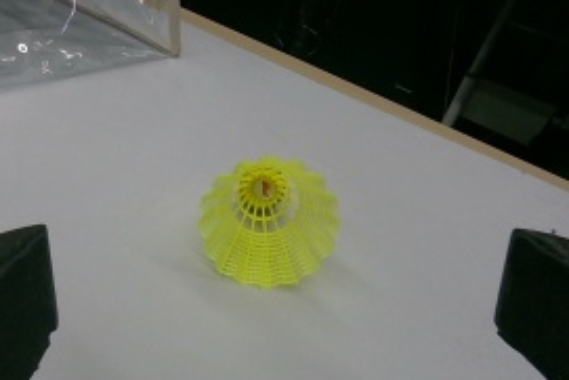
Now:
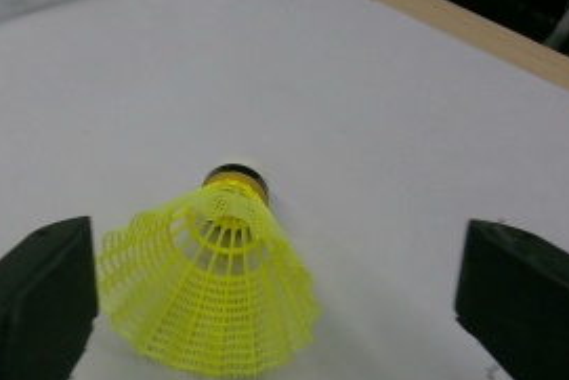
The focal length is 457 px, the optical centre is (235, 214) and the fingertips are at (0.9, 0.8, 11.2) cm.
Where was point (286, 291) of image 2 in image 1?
[312, 228]
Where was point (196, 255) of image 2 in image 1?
[242, 219]
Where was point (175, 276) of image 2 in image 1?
[233, 229]
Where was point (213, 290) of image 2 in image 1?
[256, 241]
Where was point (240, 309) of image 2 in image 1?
[277, 250]
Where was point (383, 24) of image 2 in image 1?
[331, 98]
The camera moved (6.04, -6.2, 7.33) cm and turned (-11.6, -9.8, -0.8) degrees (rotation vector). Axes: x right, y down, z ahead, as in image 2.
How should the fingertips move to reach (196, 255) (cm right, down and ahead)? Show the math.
Same point in image 1: (242, 219)
Lens distortion: small
Corrected for the turn = (242, 219) rotated by (11.6, 9.8, 0.8) degrees = (323, 125)
Disparity in y = 125 - 255 = -130 px
Pixels from centre = 125 - 214 = -89 px
Depth = (focal length · move down - pixels from centre · move ahead) / disparity = (457 · (-6.2) - (-89) · 7.33) / (-130) = (-2833.4 - (-652.37)) / (-130) = -2181.03 / (-130) = 16.8 cm
Right of the camera = (x - centre x) · depth / focal length = (196 - 235) · 16.8 / 457 = -1.4 cm
Down from the camera = (y - centre y) · depth / focal length = (255 - 214) · 16.8 / 457 = 1.5 cm
Offset = (right, down, depth) - fingertips = (-1.4, 1.5, 16.8) - (0.9, 0.8, 11.2) = (-2.3, 0.7, 5.6) cm
Is that point where the fingertips would close? no
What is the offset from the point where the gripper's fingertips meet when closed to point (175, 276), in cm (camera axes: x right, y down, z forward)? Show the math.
Same point in image 1: (233, 229)
Lens distortion: small
Corrected for the turn = (233, 229) rotated by (11.6, 9.8, 0.8) degrees = (313, 136)
Disparity in y = 136 - 276 = -140 px
Pixels from centre = 136 - 214 = -78 px
Depth = (focal length · move down - pixels from centre · move ahead) / disparity = (457 · (-6.2) - (-78) · 7.33) / (-140) = (-2833.4 - (-571.74)) / (-140) = -2261.66 / (-140) = 16.2 cm
Right of the camera = (x - centre x) · depth / focal length = (175 - 235) · 16.2 / 457 = -2.1 cm
Down from the camera = (y - centre y) · depth / focal length = (276 - 214) · 16.2 / 457 = 2.2 cm
Offset = (right, down, depth) - fingertips = (-2.1, 2.2, 16.2) - (0.9, 0.8, 11.2) = (-3.0, 1.4, 5.0) cm
Is that point where the fingertips would close? no
